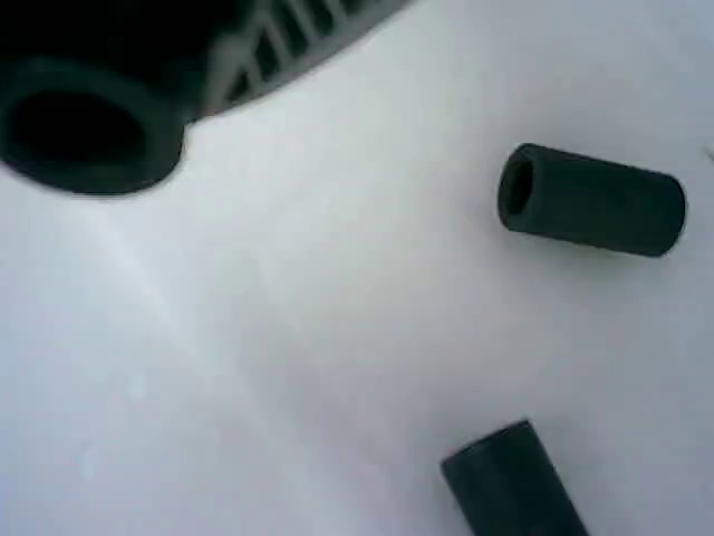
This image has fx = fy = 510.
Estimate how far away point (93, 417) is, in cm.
8.9
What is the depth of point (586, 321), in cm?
12.4
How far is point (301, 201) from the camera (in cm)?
10.7
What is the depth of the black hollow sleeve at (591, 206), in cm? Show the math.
Real size ~ 1.8 cm
Opposite edges: (584, 243), (600, 161)
Size in pixels = sqrt((600 - 584)**2 + (243 - 161)**2) = 84 px
Depth = focal length * real size / size in pixels = 510 * 1.8 / 84 = 10.9 cm
